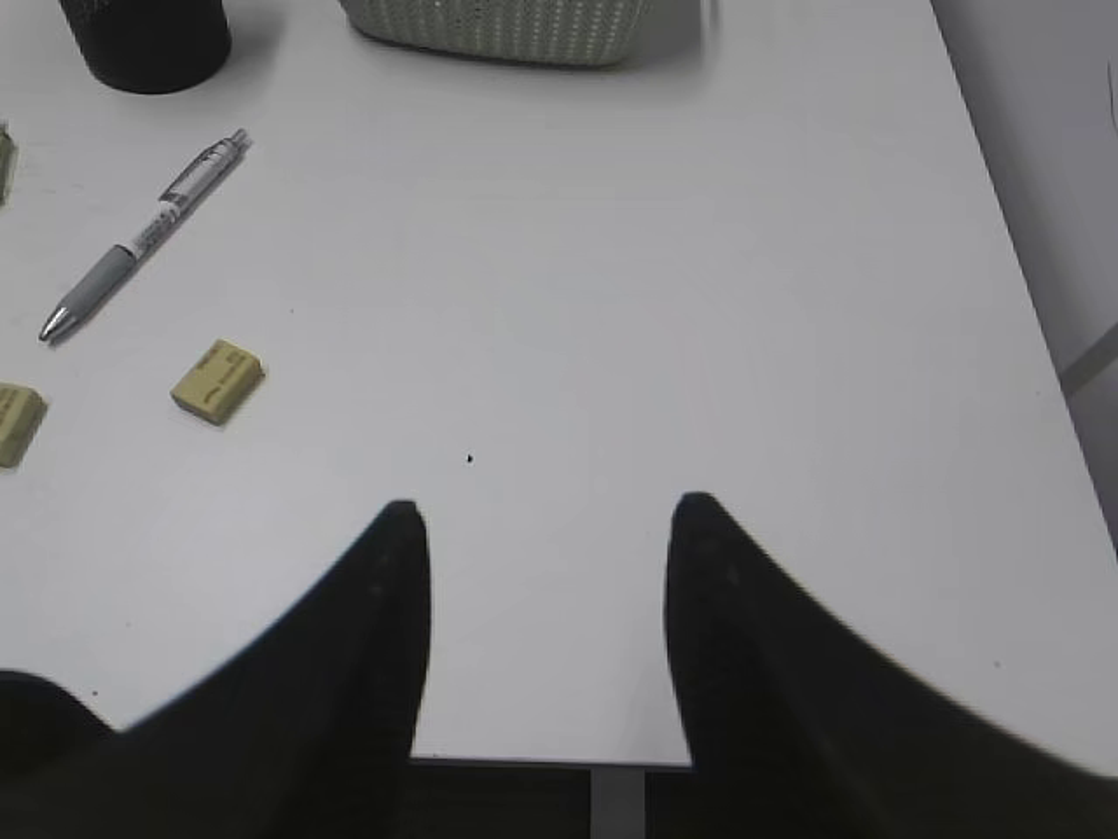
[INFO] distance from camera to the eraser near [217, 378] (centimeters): 35.3
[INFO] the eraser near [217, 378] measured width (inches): 0.9
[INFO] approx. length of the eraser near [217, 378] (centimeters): 3.3
